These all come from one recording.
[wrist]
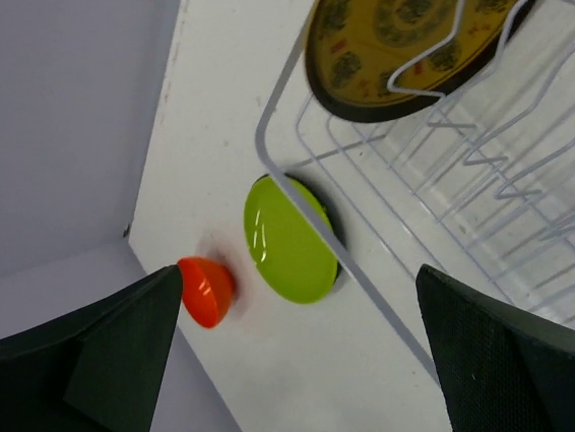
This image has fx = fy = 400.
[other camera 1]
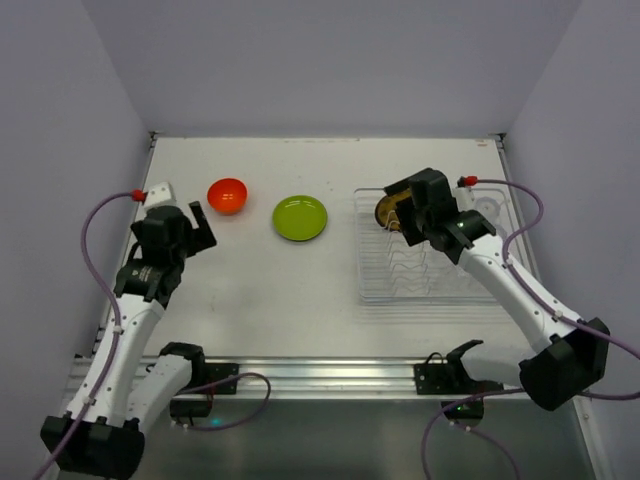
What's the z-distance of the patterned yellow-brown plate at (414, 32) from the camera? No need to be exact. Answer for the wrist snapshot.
About 24 cm
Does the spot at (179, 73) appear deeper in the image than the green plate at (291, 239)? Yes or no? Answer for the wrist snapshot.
Yes
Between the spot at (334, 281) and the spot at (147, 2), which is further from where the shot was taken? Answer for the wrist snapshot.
The spot at (147, 2)
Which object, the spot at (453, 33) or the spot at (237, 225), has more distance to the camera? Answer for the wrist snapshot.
The spot at (237, 225)
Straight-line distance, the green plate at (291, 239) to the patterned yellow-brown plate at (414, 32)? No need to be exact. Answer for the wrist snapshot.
About 28 cm
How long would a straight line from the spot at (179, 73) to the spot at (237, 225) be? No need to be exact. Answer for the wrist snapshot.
About 22 cm
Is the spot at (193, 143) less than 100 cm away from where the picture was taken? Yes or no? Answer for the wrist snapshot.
Yes
